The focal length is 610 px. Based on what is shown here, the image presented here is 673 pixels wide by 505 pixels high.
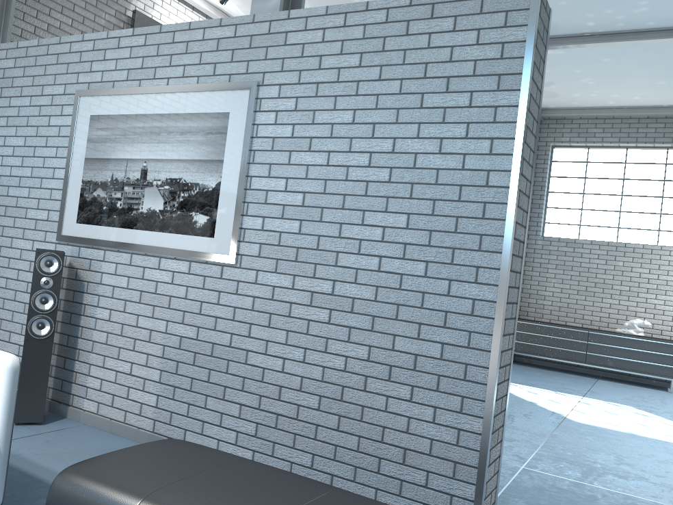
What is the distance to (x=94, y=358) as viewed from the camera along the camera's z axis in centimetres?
378

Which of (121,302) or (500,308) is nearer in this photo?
(500,308)

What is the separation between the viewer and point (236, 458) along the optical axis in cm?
244

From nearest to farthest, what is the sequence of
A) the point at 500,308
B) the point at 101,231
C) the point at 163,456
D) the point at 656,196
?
the point at 163,456, the point at 500,308, the point at 101,231, the point at 656,196

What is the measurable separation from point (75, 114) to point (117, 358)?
5.38ft

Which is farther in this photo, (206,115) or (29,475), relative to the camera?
(206,115)

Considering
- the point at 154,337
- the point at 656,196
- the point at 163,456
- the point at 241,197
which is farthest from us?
the point at 656,196

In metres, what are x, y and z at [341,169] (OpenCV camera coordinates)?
(0.03, -0.42, 3.05)

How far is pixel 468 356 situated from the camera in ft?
8.77

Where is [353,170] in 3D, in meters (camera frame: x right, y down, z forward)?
(0.08, -0.41, 3.02)

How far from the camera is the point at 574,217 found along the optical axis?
31.4 feet

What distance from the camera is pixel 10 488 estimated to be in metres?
2.71

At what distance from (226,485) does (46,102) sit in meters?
3.21

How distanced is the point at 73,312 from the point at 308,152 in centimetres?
195

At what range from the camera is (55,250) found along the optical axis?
403 centimetres

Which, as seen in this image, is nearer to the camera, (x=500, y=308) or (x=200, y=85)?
(x=500, y=308)

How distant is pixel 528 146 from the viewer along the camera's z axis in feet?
9.03

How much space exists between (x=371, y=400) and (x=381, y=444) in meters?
0.20

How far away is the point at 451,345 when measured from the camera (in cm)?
271

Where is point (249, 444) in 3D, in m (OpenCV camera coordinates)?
(-0.45, 1.01, 3.18)

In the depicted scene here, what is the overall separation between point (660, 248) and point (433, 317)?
7.41 m

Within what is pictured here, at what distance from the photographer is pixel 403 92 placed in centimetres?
292

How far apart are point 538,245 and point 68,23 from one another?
7.24m
